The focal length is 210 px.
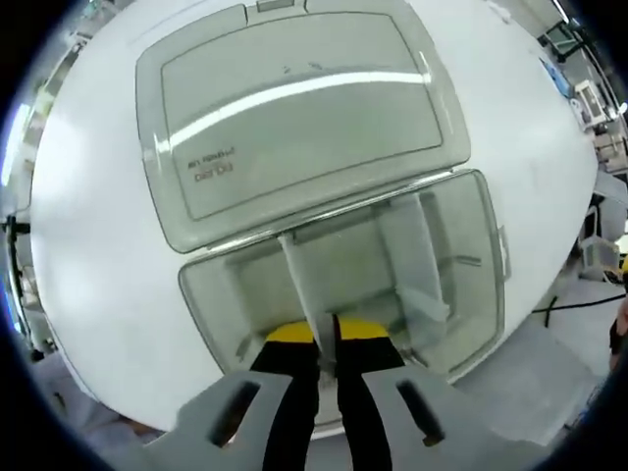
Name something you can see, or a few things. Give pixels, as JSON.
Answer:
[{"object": "cable", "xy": [581, 305]}, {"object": "thin clear divider", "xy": [299, 285]}, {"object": "white table", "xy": [87, 245]}, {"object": "clear plastic box", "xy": [461, 294]}]

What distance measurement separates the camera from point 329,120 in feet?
0.285

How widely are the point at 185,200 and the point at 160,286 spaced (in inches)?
3.55

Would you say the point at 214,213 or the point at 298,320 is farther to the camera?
the point at 298,320

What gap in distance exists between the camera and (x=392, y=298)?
13.0cm

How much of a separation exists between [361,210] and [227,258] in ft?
0.294

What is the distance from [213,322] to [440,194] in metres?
0.159

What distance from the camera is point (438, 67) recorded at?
82 mm

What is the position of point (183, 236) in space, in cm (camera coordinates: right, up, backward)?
(-6.4, -0.4, -8.1)

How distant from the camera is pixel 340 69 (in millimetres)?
81

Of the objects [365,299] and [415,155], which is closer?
[415,155]

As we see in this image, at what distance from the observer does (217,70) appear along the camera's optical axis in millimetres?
70

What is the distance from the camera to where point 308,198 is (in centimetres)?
9.3

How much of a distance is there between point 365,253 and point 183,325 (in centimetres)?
14.5

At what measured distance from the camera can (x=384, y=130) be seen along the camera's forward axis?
91 mm

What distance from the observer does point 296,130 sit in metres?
0.086

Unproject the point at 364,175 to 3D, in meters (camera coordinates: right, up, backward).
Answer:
(0.020, 0.025, -0.094)

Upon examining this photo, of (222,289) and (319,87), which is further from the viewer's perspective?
(222,289)
